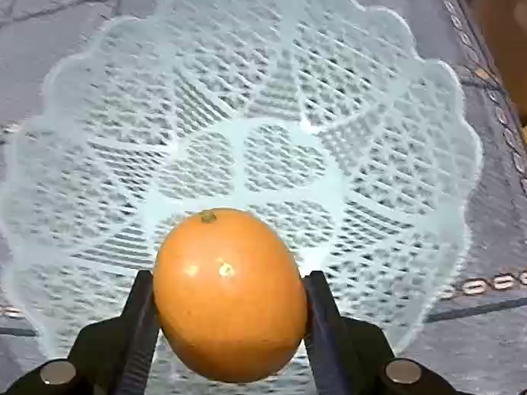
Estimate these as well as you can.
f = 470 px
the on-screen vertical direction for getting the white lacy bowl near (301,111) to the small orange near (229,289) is down
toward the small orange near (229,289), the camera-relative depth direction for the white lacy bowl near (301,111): closer
